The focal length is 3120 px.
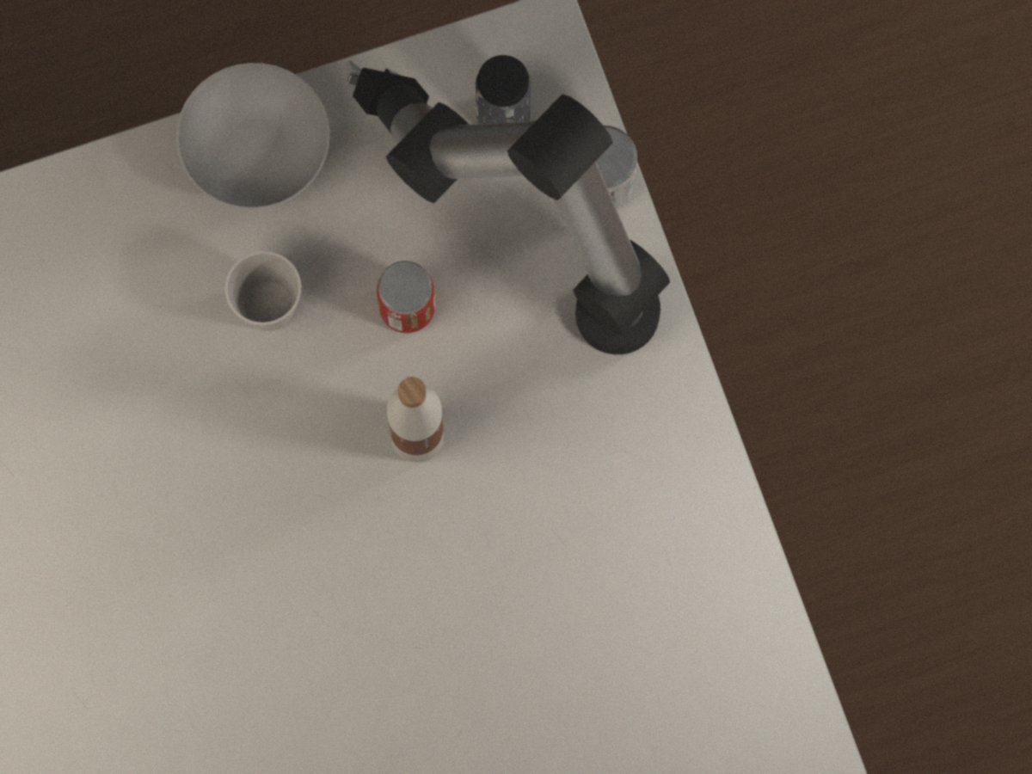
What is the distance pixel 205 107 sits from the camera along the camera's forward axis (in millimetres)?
3609

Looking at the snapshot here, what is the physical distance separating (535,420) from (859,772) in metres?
0.538

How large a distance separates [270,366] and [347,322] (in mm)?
101

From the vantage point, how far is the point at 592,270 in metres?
3.375

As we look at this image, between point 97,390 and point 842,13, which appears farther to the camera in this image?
point 842,13

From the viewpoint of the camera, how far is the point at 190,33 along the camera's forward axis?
449.4 cm

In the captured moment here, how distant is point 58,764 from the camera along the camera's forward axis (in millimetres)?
3460

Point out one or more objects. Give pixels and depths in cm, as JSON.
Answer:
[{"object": "bowl", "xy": [253, 136], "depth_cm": 362.3}, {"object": "jar", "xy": [502, 91], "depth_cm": 349.7}]

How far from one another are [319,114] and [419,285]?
25.4cm

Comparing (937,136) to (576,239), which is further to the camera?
(937,136)

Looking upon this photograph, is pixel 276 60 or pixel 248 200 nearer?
pixel 248 200

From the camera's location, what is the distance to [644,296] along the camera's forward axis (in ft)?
11.261

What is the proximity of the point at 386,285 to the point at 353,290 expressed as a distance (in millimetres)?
105

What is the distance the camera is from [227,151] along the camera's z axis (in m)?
3.618

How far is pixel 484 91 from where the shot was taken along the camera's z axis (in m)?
3.497

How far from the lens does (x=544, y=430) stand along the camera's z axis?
3549 millimetres

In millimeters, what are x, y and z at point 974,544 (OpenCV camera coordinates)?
(636, 219, 4329)

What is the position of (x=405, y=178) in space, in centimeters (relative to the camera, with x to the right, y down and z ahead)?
(-11.9, -22.4, 334.8)
